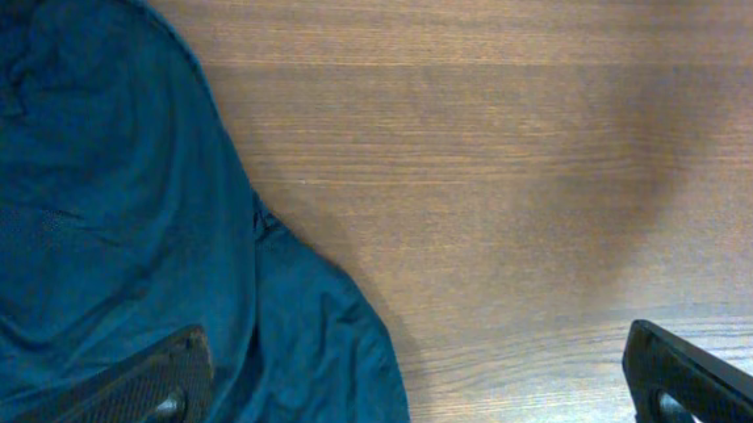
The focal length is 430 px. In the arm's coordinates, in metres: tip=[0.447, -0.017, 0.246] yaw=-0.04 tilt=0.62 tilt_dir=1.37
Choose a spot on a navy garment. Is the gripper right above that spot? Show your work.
Navy garment: pixel (147, 247)
Where the gripper would land: (384, 283)
Gap right in the picture ~ -0.173 m
Gap up in the picture ~ 0.025 m
Picture right, in the arm's axes = (cos(yaw), sin(yaw)) = (cos(-0.04), sin(-0.04)) = (0.999, -0.040)
Picture up, in the arm's axes = (-sin(yaw), cos(yaw)) = (0.040, 0.999)
Move = gap right * picture right + gap up * picture up = -0.173 * (0.999, -0.040) + 0.025 * (0.040, 0.999) = (-0.172, 0.032) m
Goal = tip + move = (0.447, -0.017) + (-0.172, 0.032) = (0.275, 0.015) m
Length of the move = sqrt((-0.172)**2 + 0.032**2) = 0.175 m
Lined up (within 0.02 m)? 0.175 >= 0.02, so no
